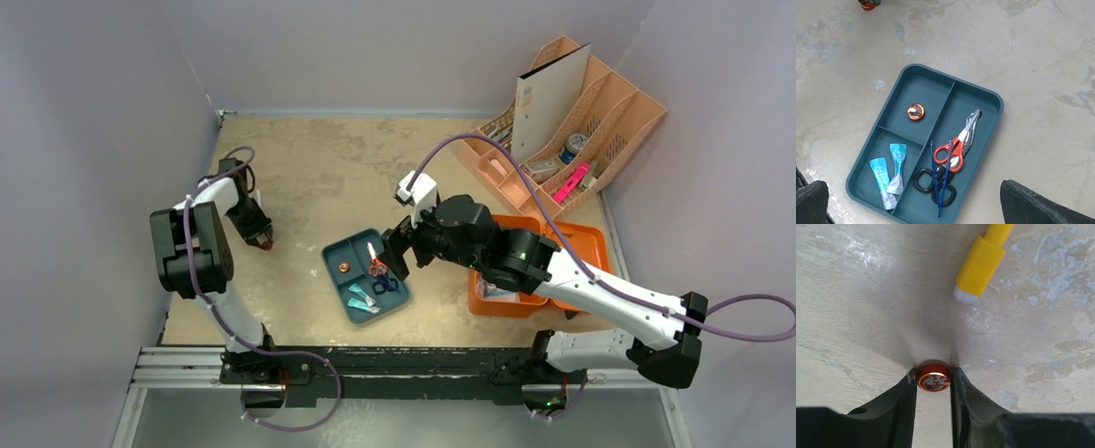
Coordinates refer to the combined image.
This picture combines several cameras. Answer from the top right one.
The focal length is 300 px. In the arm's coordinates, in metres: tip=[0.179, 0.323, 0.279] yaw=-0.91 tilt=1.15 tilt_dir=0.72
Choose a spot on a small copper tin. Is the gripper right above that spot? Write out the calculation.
Small copper tin: at (917, 112)
Going straight down, the gripper lands at: (942, 214)
Gap right in the image ≈ -0.033 m
Gap up in the image ≈ 0.146 m
Image right, in the arm's axes = (cos(yaw), sin(yaw)) = (cos(-0.91), sin(-0.91)) = (0.614, -0.790)
Image up, in the arm's axes = (-sin(yaw), cos(yaw)) = (0.790, 0.614)
Move = gap right × image right + gap up × image up = -0.033 × (0.614, -0.790) + 0.146 × (0.790, 0.614) = (0.095, 0.116) m
New position = tip + move = (0.179, 0.323) + (0.095, 0.116) = (0.274, 0.439) m
Length of the move = √(0.095² + 0.116²) = 0.150 m
Lined up (within 0.02 m)? 0.150 ≥ 0.02, so no
